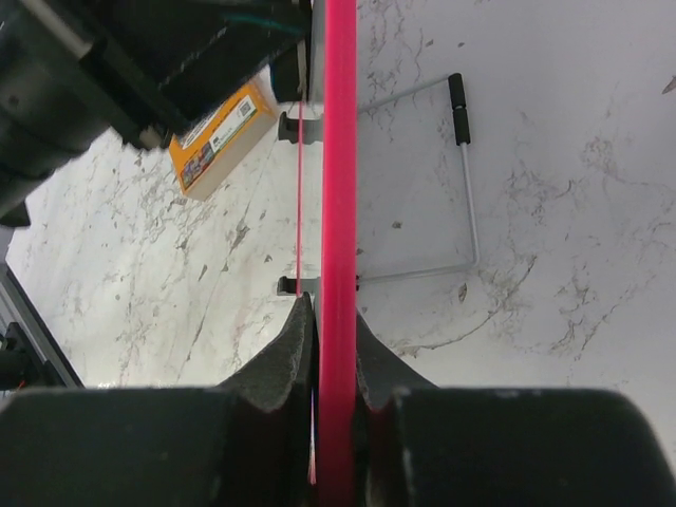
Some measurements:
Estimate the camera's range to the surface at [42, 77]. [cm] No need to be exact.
19 cm.
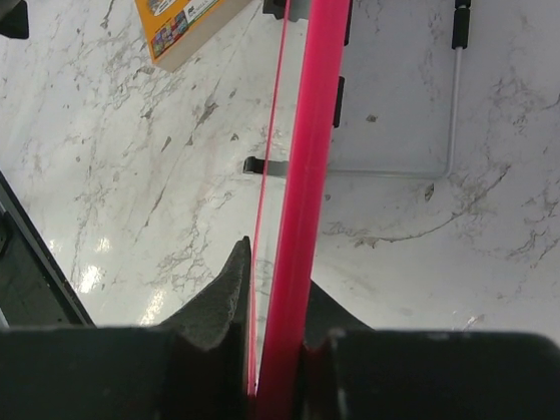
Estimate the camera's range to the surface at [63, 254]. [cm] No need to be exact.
54 cm.
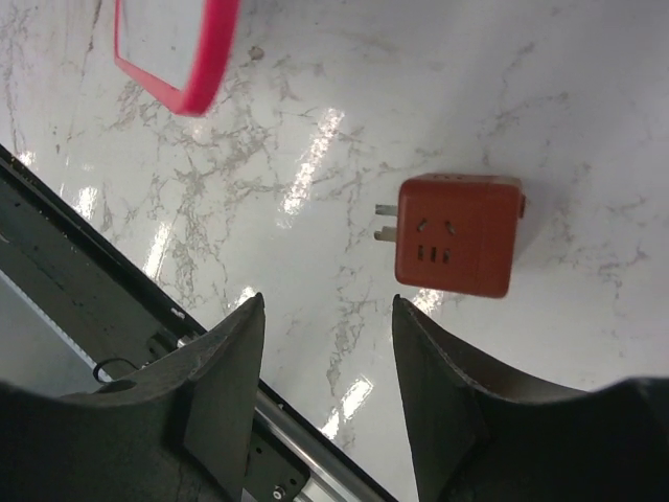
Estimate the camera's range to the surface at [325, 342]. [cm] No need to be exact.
32 cm.
